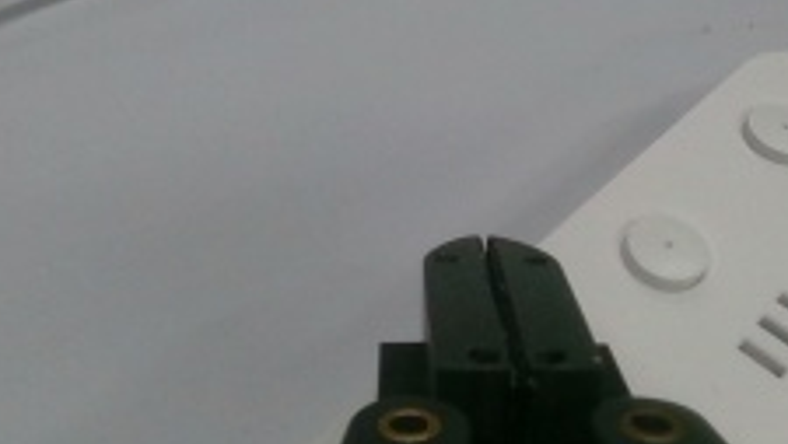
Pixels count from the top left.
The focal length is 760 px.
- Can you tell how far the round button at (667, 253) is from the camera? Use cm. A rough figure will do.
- 13 cm, roughly.
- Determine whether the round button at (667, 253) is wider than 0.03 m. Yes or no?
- No
